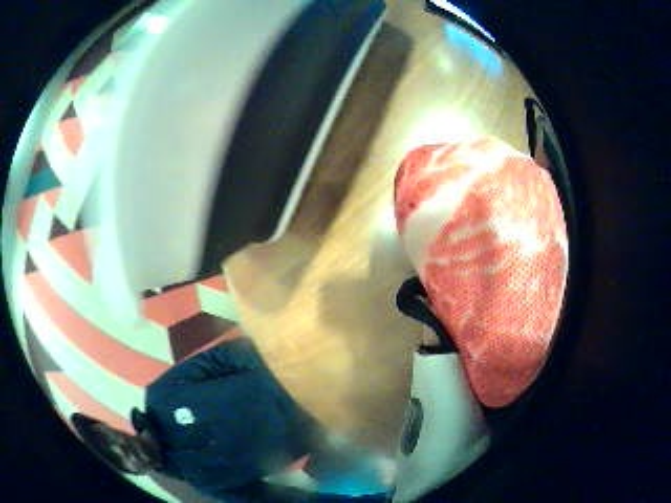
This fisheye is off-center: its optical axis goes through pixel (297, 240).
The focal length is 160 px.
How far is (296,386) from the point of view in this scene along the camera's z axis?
6.36 inches

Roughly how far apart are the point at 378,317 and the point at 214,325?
126.0 cm

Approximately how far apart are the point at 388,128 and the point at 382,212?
6.6cm

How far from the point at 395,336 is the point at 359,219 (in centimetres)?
9.3

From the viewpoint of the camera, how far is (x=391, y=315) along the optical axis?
101 millimetres

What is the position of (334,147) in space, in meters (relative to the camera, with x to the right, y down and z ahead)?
(0.030, -0.077, 0.122)

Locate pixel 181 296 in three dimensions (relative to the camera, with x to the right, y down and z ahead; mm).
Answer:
(-874, 424, 1018)

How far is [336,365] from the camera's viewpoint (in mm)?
128

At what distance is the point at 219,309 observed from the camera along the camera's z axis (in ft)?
3.744

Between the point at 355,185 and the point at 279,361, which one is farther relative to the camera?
the point at 279,361

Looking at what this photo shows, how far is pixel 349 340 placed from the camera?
121 millimetres

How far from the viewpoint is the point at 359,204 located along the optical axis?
0.113 m

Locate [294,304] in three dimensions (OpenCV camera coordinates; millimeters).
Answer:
(-3, 64, 154)

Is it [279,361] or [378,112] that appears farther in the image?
[279,361]

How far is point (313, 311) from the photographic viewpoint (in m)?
0.141

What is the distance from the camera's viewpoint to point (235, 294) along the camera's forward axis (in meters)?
0.219

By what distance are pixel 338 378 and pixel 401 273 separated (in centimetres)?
12.2

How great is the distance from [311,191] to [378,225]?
62 millimetres

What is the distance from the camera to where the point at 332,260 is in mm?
128

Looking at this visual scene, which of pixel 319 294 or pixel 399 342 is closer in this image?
pixel 399 342

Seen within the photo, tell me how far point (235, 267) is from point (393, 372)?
0.213 m
